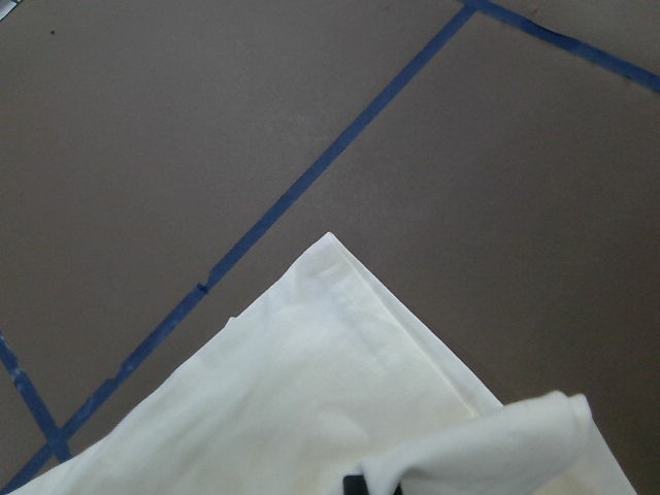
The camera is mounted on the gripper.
Has pixel <344, 405> got more than 0.4 metres of space between it and the camera?
A: No B: Yes

A

Compared with pixel <259, 17>, is pixel <352, 468> closer to the camera?
A: Yes B: No

A

How far does pixel <19, 67> lie from the point of view of this shot?
A: 0.447 metres B: 1.169 metres C: 0.723 metres

A

Quick one: depth of pixel <180, 458>?
A: 0.259 metres B: 0.065 metres C: 0.130 metres D: 0.032 metres

A

Distance of pixel <203, 270> from the lens?
A: 0.306 metres B: 0.627 metres

A

What's the z-distance of pixel <537, 54> from the camera?
A: 0.067 metres B: 0.627 metres C: 0.298 metres D: 0.142 metres

C

